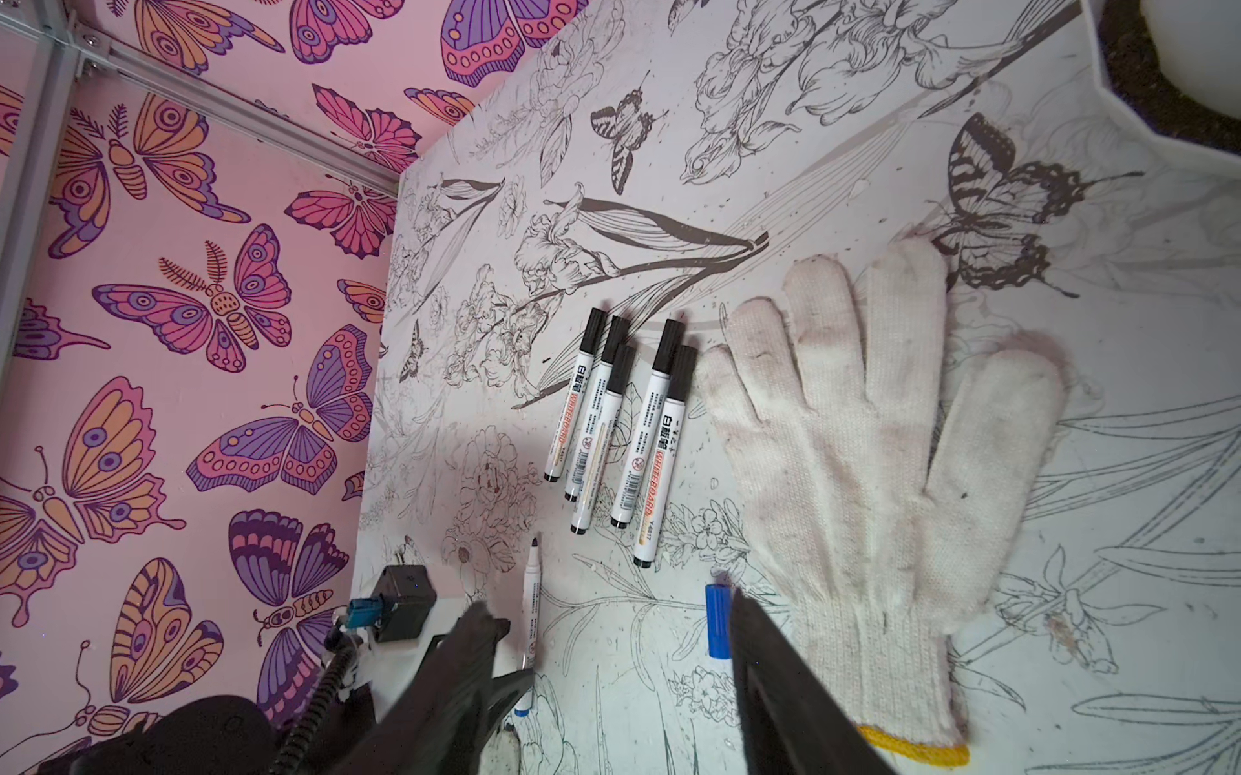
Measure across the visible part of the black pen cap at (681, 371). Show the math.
Physical size ≈ 3.4 cm
Edges: (676, 400), (687, 346)
Size in pixels = √((687 - 676)² + (400 - 346)²) = 55 px
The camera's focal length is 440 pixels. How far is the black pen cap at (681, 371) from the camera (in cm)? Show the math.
Depth = focal length · physical size / size in pixels = 440 · 3.4 / 55 = 27.2 cm
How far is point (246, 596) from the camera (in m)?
0.639
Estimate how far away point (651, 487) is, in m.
0.284
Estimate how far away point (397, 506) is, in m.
0.584
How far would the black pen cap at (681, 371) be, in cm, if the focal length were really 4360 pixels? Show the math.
Depth = focal length · physical size / size in pixels = 4360 · 3.4 / 55 = 269.5 cm
